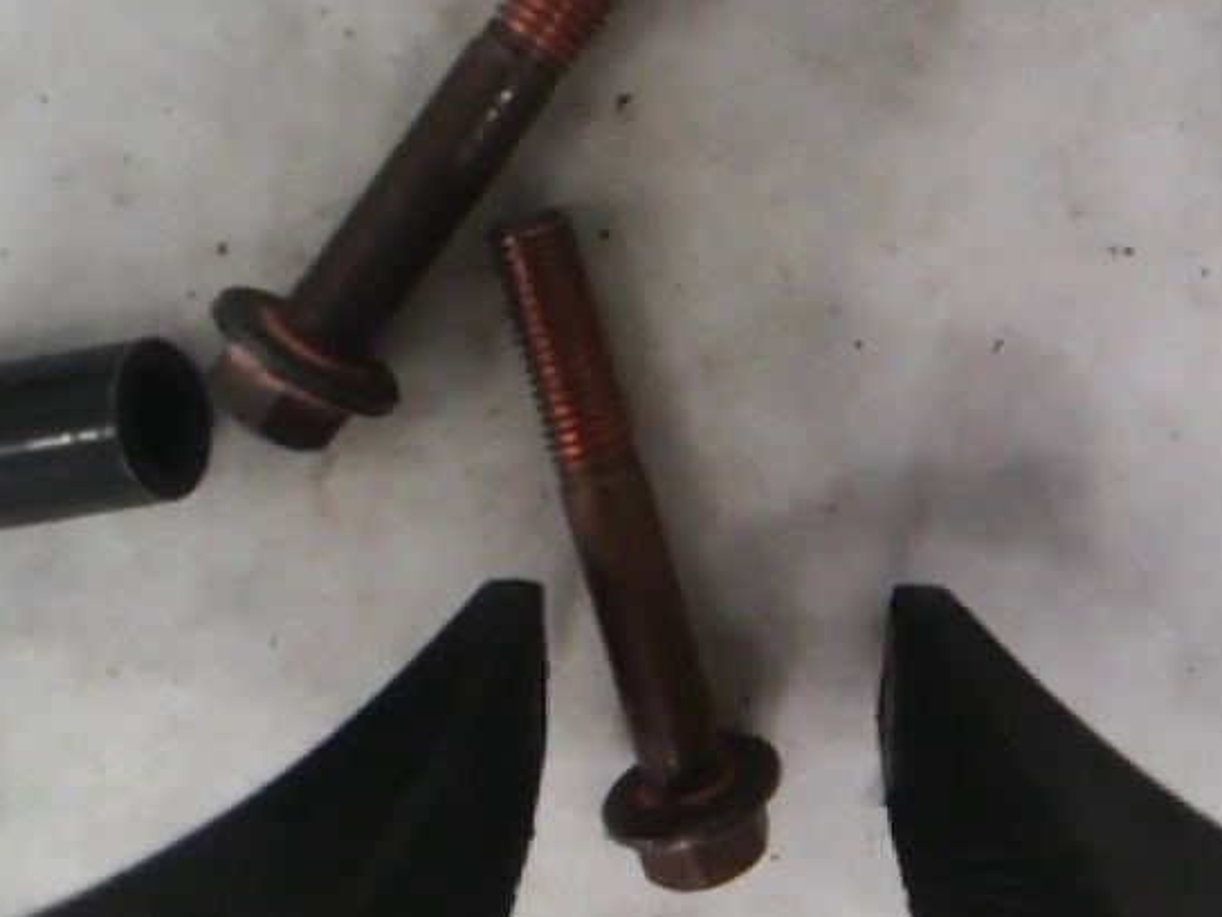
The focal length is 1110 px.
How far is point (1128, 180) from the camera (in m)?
0.12
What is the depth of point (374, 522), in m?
0.13
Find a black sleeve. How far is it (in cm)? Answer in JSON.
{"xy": [84, 432], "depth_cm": 11.2}
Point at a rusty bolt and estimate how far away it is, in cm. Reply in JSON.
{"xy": [634, 592], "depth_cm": 11.9}
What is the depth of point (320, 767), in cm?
7.9
